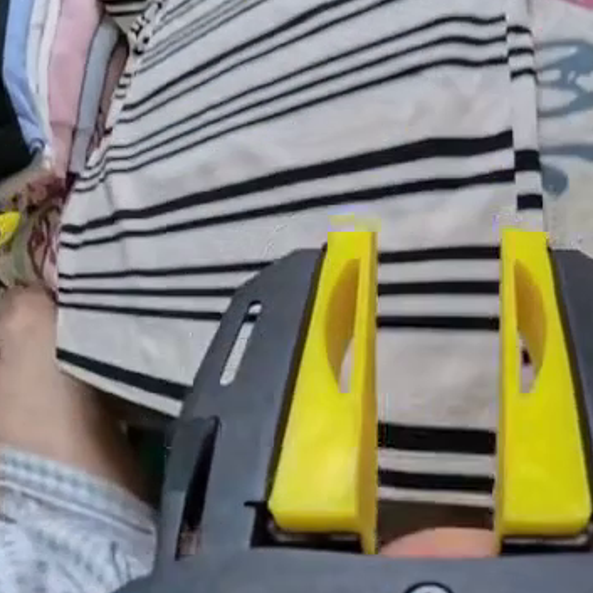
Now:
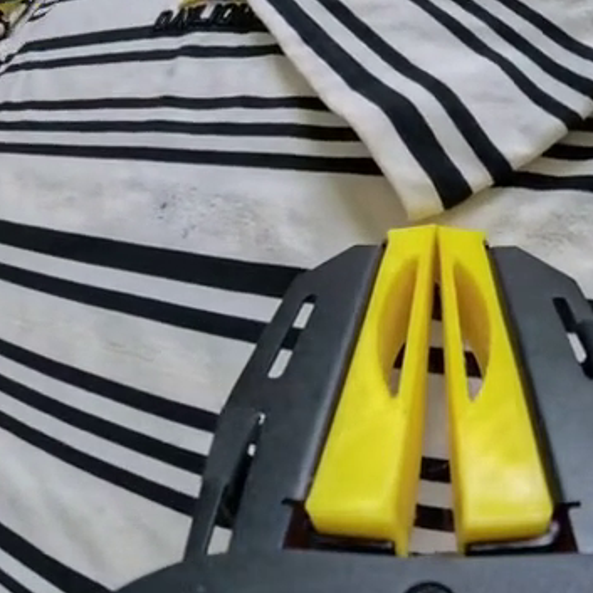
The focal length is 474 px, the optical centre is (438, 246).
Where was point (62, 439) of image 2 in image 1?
[202, 139]
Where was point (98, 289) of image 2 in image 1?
[219, 73]
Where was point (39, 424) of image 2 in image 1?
[191, 141]
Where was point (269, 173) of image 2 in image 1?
out of view
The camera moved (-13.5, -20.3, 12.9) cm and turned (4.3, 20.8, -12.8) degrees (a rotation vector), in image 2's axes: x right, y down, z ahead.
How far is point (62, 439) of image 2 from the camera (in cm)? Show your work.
In image 1: (202, 139)
Lens distortion: too large to triangulate
Depth: about 15.4 cm
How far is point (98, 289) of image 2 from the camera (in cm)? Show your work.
In image 1: (219, 73)
Lens distortion: too large to triangulate
Depth: about 18.1 cm
